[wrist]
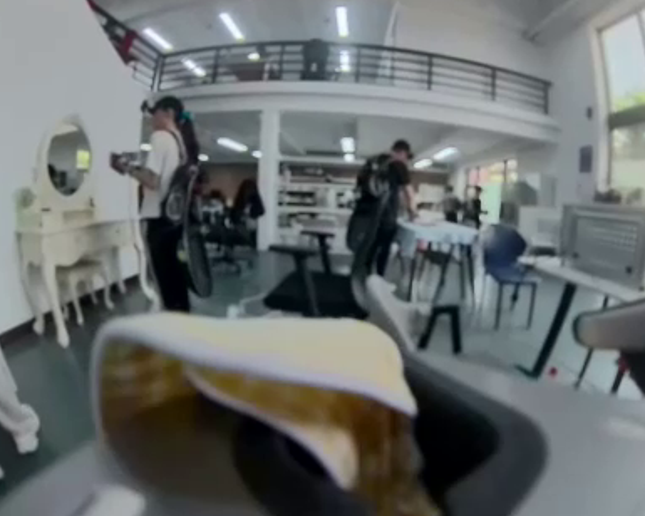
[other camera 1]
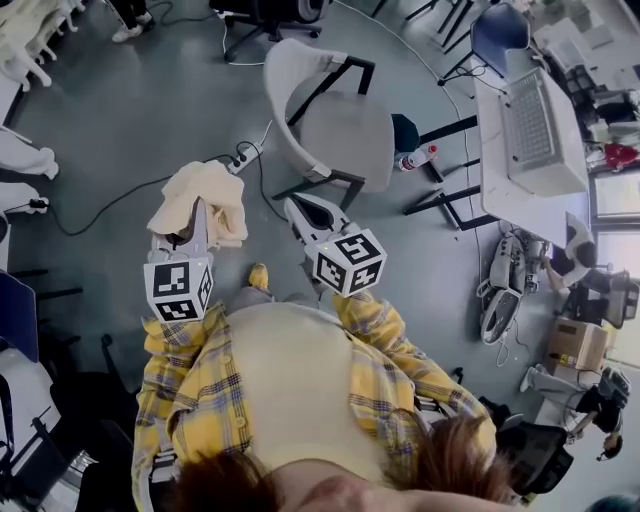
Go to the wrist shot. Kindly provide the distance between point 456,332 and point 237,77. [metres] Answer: 4.82
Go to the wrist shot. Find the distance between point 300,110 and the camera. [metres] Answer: 3.49
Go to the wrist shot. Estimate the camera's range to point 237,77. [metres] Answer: 3.69
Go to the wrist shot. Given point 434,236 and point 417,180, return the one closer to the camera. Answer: point 434,236
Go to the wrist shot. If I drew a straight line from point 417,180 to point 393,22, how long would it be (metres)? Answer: 3.13
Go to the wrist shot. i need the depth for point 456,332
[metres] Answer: 0.79
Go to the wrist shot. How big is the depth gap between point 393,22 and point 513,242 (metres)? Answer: 1.39
